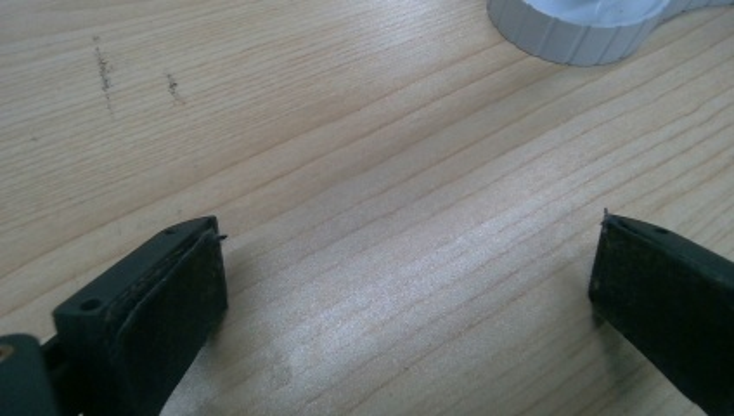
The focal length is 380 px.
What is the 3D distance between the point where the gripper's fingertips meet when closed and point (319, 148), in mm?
36

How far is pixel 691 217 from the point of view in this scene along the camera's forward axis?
0.105 metres

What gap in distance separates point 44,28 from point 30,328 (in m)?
0.116

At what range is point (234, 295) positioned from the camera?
9.7 centimetres

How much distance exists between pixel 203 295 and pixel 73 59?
118mm

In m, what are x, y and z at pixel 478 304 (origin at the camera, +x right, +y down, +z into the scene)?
(0.028, 0.024, 0.095)

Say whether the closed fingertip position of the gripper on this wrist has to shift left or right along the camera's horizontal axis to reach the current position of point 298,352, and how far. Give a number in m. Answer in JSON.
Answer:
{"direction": "left", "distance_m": 0.026}

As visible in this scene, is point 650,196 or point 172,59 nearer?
point 650,196

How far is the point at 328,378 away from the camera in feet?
0.288

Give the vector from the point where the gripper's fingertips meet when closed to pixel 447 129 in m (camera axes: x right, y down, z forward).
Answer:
(0.016, -0.033, 0.006)

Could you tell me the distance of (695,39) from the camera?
5.37 inches

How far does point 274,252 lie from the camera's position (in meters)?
0.102

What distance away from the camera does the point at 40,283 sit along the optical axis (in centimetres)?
9.8

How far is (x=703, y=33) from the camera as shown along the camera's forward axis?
0.137 metres

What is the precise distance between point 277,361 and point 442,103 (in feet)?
0.300

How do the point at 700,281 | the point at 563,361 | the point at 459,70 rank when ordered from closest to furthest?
the point at 700,281, the point at 563,361, the point at 459,70

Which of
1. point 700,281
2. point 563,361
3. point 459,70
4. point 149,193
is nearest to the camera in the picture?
point 700,281

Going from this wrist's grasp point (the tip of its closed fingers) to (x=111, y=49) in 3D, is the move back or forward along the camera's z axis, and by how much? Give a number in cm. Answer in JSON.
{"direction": "forward", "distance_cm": 2.3}

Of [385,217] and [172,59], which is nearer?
[385,217]

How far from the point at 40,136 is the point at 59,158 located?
13mm

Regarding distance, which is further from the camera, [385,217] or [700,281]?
[385,217]

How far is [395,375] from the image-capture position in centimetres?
8.8

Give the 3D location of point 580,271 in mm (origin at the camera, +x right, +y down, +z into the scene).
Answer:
(56, 17, 98)

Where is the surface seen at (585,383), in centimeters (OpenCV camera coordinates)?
(5.1, 4.1, 8.7)

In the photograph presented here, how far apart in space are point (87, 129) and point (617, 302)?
0.157m

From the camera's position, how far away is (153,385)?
61 mm

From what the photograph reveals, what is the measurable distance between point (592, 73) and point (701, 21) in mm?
54
